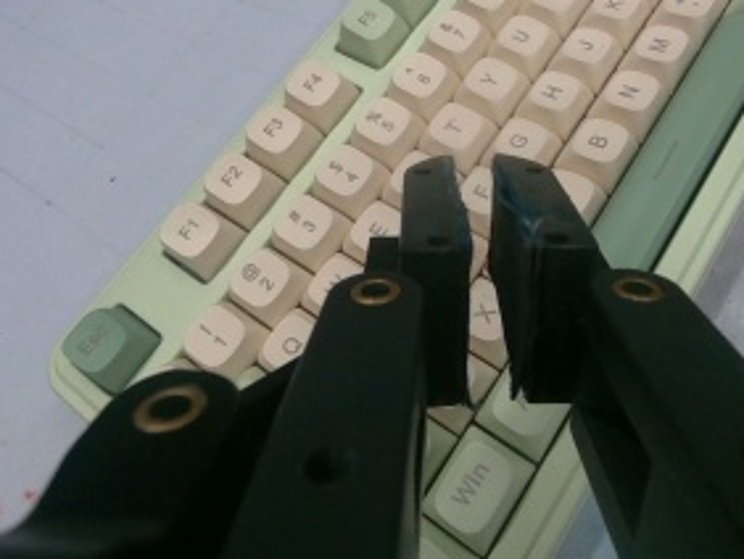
To start with the leftmost of the two items in the image, which should the arm pick up, the Ctrl key located at (x=112, y=341) or the long green spacebar located at (x=650, y=196)? -> The Ctrl key
Suppose a calibration error shifted a marker from the long green spacebar located at (x=650, y=196) to the Ctrl key located at (x=112, y=341). In which direction is the shift, right or left? -> Left
Suppose you tipped the photo onto its side so its top edge faced right. Which of the long green spacebar located at (x=650, y=196) or the Ctrl key located at (x=112, y=341) would sit nearer the right edge? -> The long green spacebar
